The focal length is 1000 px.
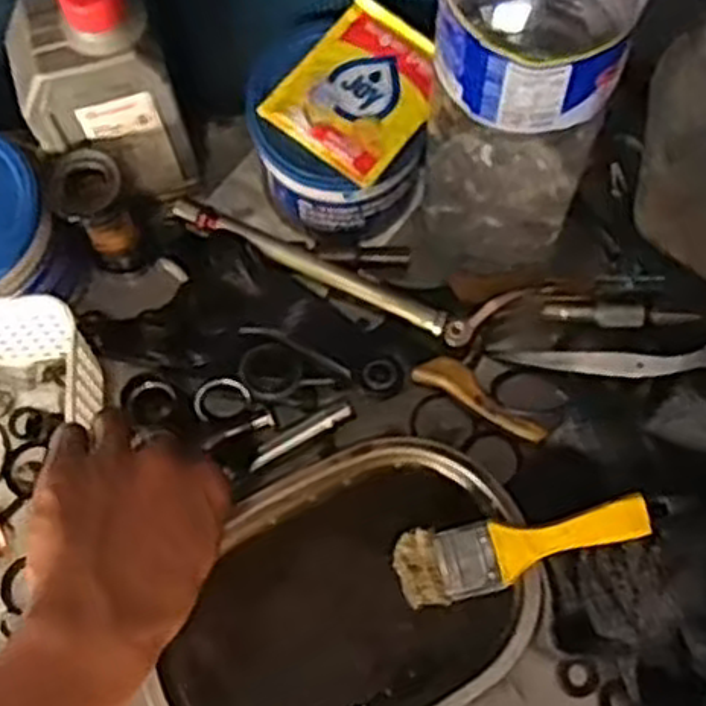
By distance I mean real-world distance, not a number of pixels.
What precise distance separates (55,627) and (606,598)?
29.1 centimetres

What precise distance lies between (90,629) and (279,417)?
0.224 meters

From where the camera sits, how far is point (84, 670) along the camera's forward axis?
0.403 meters

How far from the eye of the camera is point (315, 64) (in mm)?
579

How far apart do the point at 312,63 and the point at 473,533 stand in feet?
0.926

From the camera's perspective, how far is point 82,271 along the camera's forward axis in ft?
2.068

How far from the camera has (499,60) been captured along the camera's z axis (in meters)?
0.427

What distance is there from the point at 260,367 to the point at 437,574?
0.161 meters

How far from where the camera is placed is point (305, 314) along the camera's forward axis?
604mm

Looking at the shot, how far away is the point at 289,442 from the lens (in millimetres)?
589

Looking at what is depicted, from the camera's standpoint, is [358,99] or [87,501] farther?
[358,99]

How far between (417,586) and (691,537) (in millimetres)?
151

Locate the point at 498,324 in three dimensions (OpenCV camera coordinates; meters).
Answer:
(0.092, -0.017, 0.635)

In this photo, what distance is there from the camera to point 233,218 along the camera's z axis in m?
0.633

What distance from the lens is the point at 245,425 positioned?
24.04 inches

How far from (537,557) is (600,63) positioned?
262 mm

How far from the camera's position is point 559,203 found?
0.634 meters

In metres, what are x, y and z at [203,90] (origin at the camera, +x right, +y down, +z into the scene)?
(-0.096, -0.168, 0.652)

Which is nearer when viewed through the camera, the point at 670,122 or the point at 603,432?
the point at 670,122

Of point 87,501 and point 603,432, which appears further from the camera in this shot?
point 603,432

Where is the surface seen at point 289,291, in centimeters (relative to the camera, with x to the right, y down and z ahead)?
(-3.9, -3.7, 62.0)
